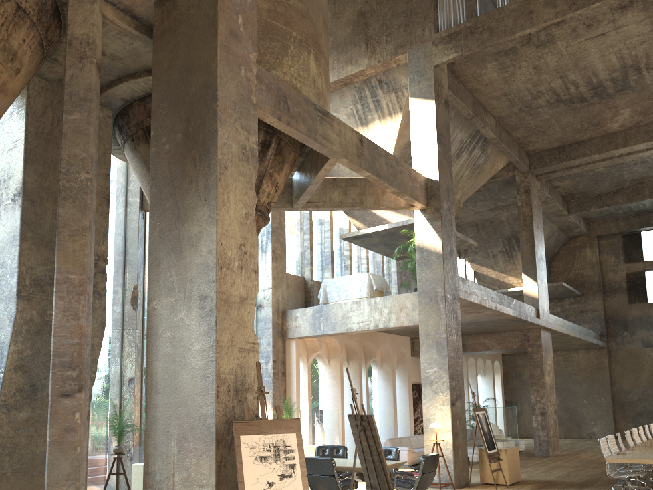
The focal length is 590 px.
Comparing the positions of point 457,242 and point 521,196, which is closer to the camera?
point 457,242

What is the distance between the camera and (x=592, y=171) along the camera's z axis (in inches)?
810

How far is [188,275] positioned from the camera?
6.12m

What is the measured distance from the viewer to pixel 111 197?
46.0m

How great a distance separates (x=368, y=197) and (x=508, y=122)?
668 centimetres

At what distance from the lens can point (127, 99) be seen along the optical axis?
9.30m

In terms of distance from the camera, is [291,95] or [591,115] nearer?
[291,95]

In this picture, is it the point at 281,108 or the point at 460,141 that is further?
the point at 460,141

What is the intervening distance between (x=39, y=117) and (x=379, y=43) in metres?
8.18

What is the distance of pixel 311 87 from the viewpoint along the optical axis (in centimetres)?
971

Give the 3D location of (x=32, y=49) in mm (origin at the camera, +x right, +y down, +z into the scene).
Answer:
(-3397, -2231, 7108)

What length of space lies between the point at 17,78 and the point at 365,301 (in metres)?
8.35

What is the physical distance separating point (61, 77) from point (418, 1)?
324 inches

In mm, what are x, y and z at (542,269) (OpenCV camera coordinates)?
(6830, 793, 18681)

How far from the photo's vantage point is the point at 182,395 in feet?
19.1

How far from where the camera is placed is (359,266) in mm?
18442

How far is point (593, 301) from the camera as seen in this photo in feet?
83.7

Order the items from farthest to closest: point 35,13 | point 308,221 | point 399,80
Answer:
point 308,221 > point 399,80 > point 35,13

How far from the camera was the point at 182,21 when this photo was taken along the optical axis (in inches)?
275

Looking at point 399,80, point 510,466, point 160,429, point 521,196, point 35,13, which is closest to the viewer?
point 160,429

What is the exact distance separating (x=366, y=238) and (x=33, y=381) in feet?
33.2

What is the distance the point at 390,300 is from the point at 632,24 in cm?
759

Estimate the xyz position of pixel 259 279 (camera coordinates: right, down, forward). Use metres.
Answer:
(-1.69, 0.87, 14.88)
